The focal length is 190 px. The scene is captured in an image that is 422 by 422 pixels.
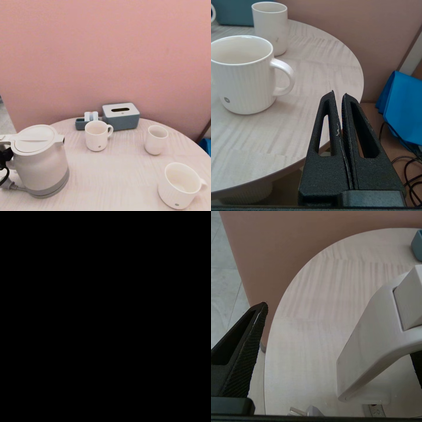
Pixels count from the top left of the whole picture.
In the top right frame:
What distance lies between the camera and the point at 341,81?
1.149ft

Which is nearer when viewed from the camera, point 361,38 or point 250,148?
point 250,148

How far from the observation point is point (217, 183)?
20.5 cm

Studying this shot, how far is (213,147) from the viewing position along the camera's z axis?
237 millimetres

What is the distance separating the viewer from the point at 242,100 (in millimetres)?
257

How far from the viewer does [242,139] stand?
24.6 centimetres

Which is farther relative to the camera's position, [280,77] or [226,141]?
[280,77]

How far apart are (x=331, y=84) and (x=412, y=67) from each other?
469mm

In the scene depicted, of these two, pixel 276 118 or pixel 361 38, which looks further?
pixel 361 38

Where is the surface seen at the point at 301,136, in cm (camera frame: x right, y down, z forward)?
(-1.9, 4.1, 25.3)

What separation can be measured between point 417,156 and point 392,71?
1.115 ft

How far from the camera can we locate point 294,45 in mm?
425

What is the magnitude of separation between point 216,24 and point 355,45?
1.414ft

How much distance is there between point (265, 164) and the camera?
8.77 inches

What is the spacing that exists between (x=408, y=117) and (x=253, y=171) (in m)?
0.496

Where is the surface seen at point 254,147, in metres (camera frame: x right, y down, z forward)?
(-0.076, 0.052, 0.238)

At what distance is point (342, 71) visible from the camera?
0.368m

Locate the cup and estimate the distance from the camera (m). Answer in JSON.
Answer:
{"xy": [243, 75], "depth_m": 0.234}
